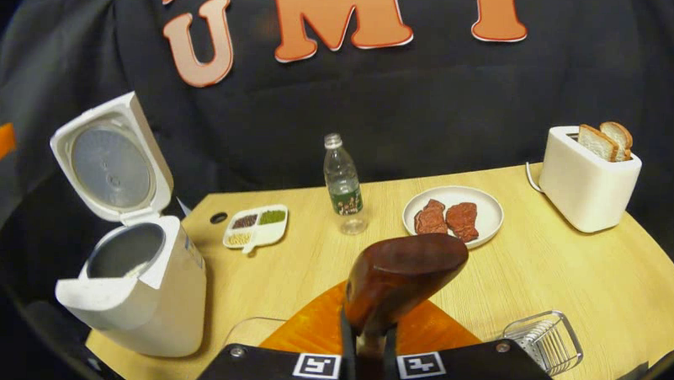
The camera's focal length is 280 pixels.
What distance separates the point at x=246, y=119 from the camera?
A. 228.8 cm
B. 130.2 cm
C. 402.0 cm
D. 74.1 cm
D
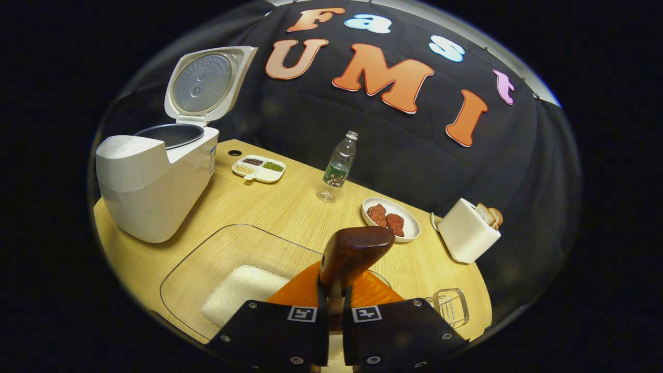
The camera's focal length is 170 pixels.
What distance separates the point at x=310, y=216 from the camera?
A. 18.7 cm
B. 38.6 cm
B
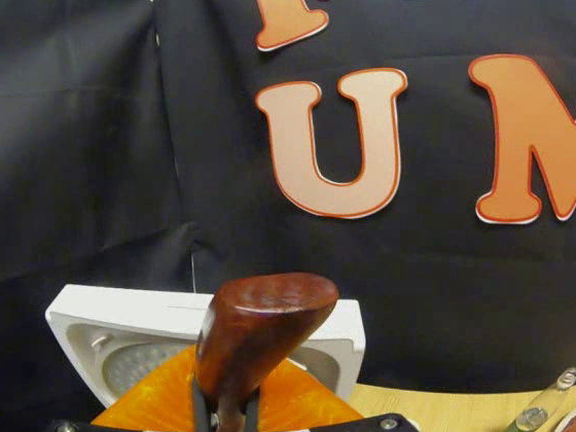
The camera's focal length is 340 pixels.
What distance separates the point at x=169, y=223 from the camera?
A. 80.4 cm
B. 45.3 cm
A
